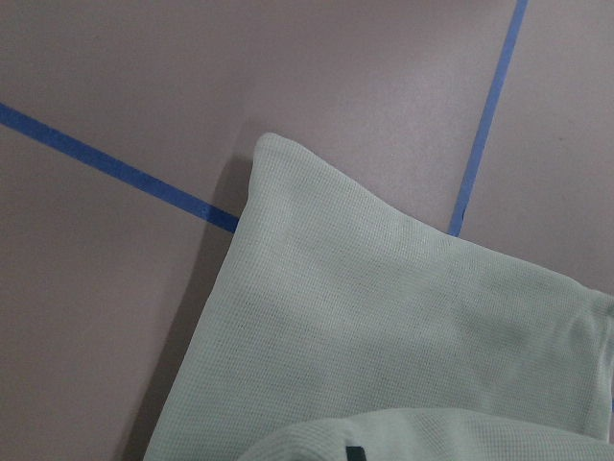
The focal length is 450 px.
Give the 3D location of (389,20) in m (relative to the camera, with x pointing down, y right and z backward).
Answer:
(-0.157, 0.061, -0.330)

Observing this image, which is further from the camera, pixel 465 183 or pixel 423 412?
pixel 465 183

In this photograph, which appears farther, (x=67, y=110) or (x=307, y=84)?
(x=307, y=84)

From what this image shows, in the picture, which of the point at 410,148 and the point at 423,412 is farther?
the point at 410,148

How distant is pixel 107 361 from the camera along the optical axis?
236 millimetres

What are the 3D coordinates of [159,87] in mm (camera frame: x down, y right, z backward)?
(-87, -88, -267)

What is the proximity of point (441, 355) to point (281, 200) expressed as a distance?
0.498 feet

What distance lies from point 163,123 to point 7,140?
81 mm

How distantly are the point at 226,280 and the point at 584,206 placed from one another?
304 mm

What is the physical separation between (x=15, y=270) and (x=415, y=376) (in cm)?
24.3

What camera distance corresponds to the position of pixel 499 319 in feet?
1.042

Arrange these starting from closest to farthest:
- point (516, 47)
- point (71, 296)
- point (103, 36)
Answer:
point (71, 296)
point (103, 36)
point (516, 47)

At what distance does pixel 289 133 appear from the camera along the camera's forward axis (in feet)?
0.951

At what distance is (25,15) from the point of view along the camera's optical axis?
0.813 ft

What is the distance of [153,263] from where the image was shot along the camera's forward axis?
0.820 ft

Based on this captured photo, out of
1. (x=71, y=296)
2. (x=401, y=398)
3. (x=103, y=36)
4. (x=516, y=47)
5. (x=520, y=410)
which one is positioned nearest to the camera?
(x=71, y=296)

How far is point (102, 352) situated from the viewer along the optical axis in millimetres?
236

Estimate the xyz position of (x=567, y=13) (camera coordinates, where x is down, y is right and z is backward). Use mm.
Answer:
(-196, 233, -397)

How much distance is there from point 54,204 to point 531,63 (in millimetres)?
372

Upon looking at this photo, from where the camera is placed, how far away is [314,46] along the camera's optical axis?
30.6cm

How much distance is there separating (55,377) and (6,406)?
0.024 metres

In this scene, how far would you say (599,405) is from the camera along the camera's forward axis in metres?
0.342

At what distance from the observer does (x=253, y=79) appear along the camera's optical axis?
288mm
